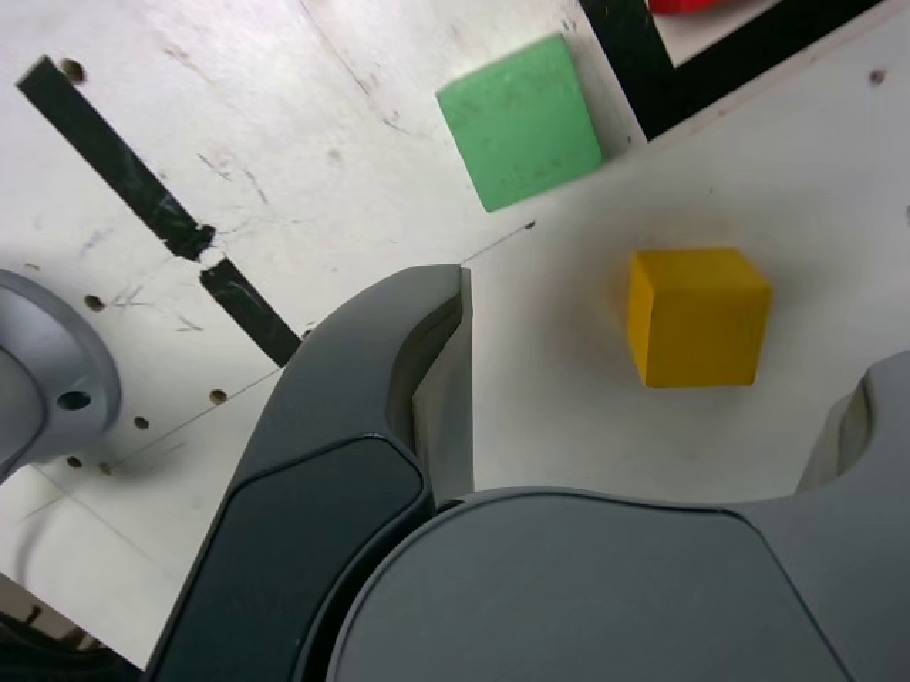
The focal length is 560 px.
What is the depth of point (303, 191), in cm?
22.6
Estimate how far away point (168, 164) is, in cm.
22.5
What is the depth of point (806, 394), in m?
0.250
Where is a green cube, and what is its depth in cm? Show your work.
Location: (516, 114)
Edges: (497, 61), (551, 188)
Apparent size = √((551 - 497)² + (188 - 61)²) = 138 px
Actual size ≈ 4.1 cm
Distance = focal length × actual size / apparent size = 560 × 4.1 / 138 = 16.6 cm
